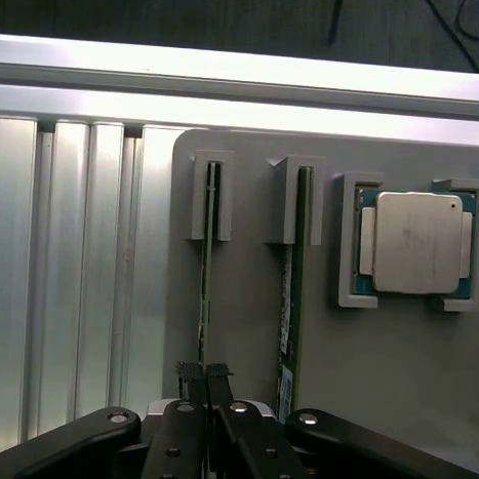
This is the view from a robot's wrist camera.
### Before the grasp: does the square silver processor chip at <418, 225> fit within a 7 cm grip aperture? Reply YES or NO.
YES

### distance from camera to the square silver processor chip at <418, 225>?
6.7 in, roughly.

